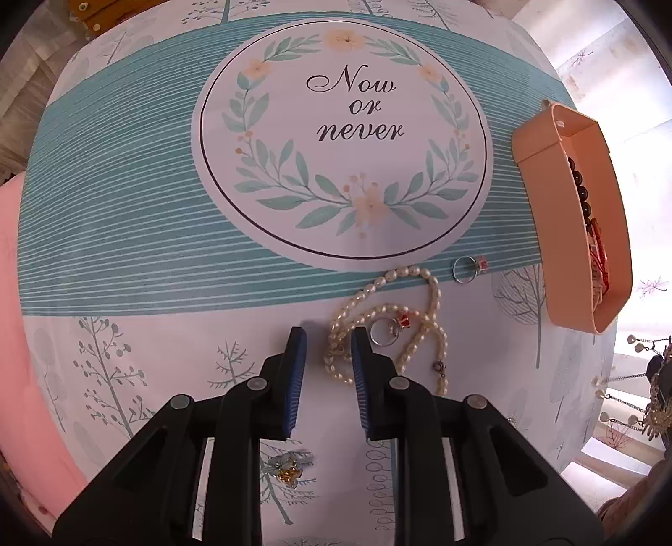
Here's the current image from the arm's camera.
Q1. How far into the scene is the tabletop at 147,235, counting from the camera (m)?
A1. 0.124m

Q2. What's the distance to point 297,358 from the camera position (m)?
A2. 0.096m

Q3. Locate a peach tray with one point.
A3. 541,177

